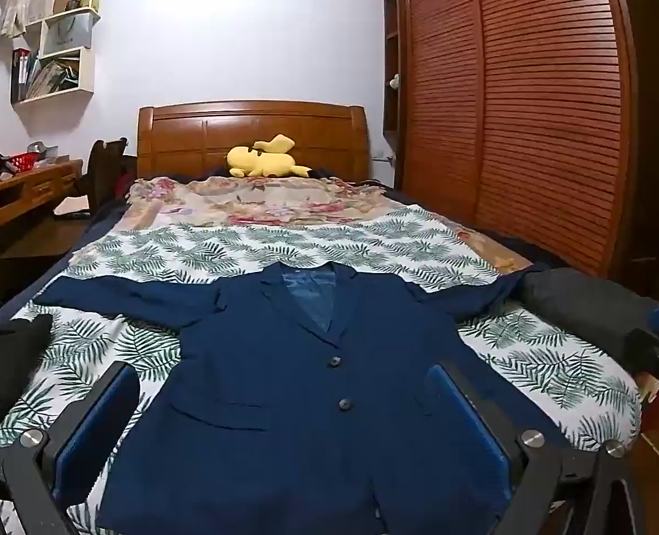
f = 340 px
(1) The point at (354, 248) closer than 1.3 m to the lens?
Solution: Yes.
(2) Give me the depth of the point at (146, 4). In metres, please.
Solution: 1.344 m.
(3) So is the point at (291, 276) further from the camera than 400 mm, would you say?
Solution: Yes.
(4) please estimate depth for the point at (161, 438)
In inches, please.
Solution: 11.3 in.
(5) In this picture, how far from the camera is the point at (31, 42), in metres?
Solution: 1.040 m.
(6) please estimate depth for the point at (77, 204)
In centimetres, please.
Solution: 128.0 cm.
